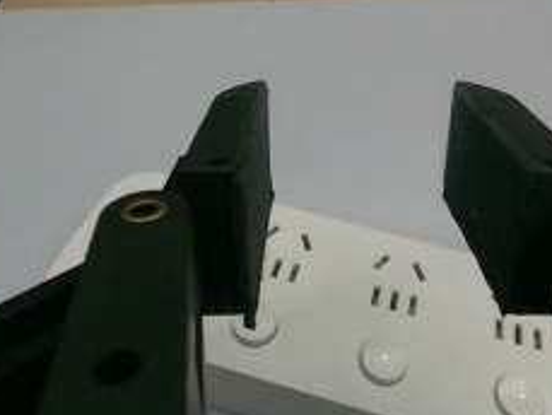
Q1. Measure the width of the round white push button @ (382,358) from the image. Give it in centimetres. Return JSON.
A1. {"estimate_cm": 1.5}

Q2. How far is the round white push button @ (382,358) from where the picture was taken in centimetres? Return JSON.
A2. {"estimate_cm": 16.6}

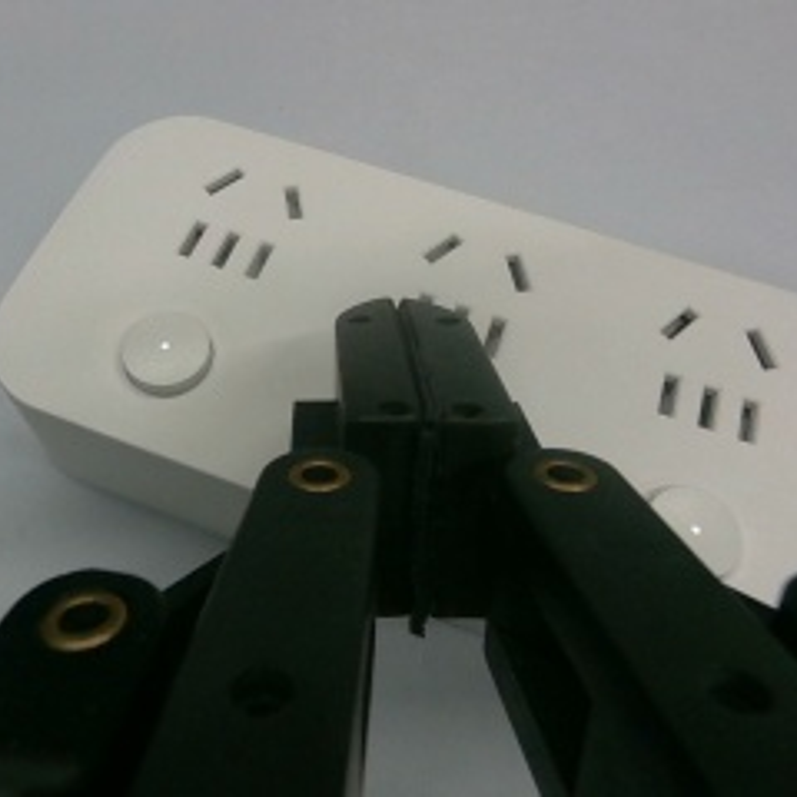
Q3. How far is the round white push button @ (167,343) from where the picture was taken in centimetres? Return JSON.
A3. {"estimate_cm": 12.1}

